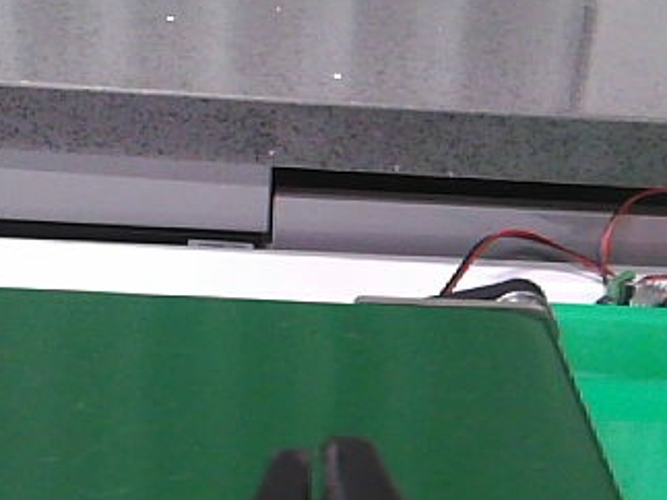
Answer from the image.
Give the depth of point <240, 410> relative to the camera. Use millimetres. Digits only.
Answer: 325
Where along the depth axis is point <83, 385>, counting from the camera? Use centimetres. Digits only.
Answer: 33.4
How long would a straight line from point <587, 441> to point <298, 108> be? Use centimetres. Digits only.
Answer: 26.7
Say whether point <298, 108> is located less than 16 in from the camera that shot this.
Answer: no
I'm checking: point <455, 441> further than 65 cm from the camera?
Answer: no
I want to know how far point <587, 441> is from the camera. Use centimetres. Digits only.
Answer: 31.7
